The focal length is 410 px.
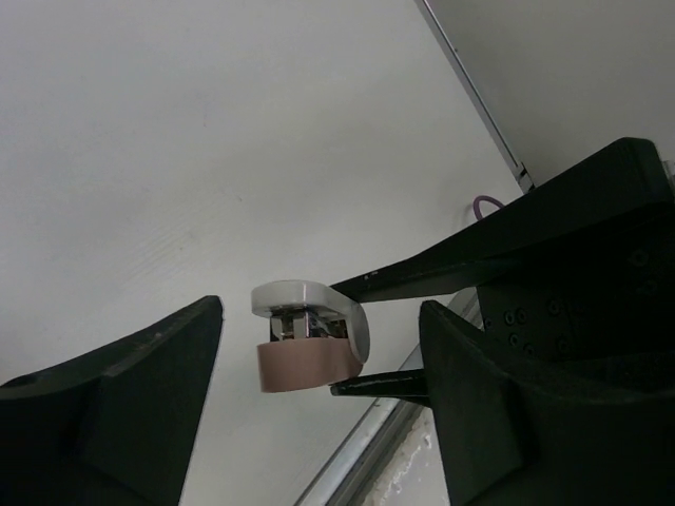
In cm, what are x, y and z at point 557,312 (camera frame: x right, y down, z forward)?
(8.5, 2.0, 15.4)

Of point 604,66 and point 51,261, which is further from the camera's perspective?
point 604,66

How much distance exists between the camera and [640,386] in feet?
0.372

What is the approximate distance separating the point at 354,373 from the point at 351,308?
25mm

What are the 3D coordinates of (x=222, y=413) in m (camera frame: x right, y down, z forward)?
(-0.082, 0.114, 0.304)

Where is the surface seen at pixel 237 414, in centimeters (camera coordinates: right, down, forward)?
(-7.2, 11.7, 31.0)

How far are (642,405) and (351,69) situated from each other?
0.473 meters

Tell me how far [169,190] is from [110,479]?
0.883 feet

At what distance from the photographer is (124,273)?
0.938ft

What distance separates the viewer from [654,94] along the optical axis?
553 millimetres

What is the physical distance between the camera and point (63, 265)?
266mm

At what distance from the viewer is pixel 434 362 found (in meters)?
0.126

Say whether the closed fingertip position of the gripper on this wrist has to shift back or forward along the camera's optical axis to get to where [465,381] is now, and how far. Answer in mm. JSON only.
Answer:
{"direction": "back", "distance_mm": 53}

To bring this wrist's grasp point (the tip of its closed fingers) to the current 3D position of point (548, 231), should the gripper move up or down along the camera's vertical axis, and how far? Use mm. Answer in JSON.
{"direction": "up", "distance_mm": 26}

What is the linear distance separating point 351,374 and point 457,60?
60.5 cm

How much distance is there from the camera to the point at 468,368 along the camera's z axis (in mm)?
93

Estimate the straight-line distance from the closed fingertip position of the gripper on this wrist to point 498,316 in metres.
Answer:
0.087

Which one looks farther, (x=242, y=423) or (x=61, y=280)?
(x=242, y=423)

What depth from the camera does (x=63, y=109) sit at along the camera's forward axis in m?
0.285

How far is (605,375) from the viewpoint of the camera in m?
0.120

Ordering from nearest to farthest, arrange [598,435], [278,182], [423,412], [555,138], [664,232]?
[598,435] < [664,232] < [278,182] < [423,412] < [555,138]

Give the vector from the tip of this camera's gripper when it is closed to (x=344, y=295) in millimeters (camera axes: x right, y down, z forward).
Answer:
(10, -3, 12)

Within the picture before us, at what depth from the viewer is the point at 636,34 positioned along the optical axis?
1.738 ft

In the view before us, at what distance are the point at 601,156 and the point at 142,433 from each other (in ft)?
0.473

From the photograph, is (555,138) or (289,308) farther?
(555,138)

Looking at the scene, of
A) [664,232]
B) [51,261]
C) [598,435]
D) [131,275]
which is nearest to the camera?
[598,435]

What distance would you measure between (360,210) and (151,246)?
8.06 inches
